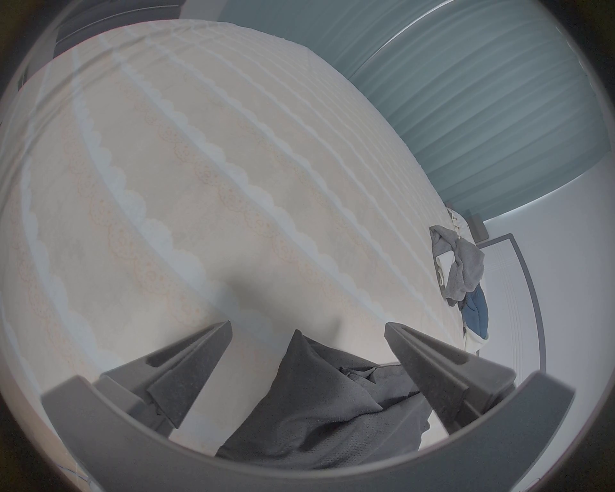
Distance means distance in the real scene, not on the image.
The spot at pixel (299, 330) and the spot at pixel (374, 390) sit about 103 millimetres from each other.
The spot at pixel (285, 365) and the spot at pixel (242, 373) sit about 29 millimetres from each other.
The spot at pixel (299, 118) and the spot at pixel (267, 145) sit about 104 millimetres from each other.
